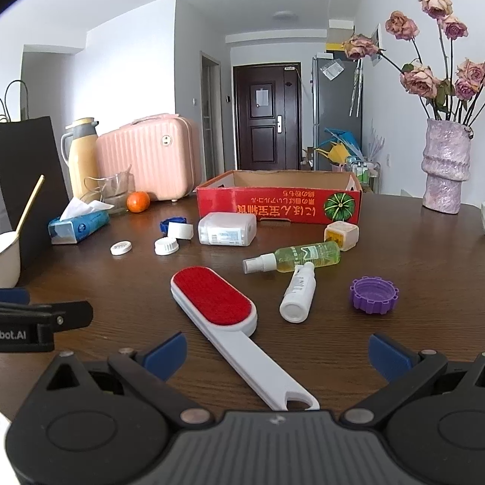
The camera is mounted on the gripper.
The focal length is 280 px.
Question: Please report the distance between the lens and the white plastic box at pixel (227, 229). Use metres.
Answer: 0.420

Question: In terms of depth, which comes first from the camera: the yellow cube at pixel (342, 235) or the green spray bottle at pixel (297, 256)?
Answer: green spray bottle

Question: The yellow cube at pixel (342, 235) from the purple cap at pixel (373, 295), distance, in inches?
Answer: 5.6

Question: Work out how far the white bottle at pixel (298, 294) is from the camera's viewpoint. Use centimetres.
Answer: 27.4

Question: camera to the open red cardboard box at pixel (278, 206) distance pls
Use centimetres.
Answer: 51.5

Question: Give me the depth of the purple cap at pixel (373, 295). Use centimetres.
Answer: 28.4

